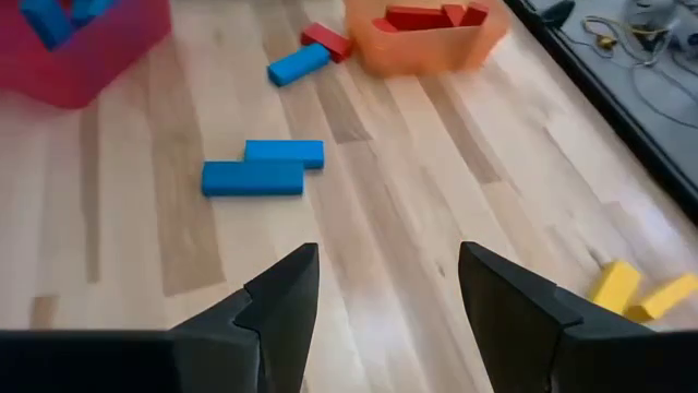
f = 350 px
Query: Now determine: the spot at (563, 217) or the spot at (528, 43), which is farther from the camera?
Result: the spot at (528, 43)
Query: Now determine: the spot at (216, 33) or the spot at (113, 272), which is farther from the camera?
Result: the spot at (216, 33)
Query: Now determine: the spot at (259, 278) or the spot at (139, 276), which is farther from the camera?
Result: the spot at (139, 276)
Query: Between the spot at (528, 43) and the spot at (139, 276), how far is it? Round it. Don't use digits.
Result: fifty-eight centimetres
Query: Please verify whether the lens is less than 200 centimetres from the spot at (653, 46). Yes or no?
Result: no
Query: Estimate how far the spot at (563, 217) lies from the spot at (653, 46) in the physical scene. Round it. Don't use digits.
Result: two hundred eighty-eight centimetres
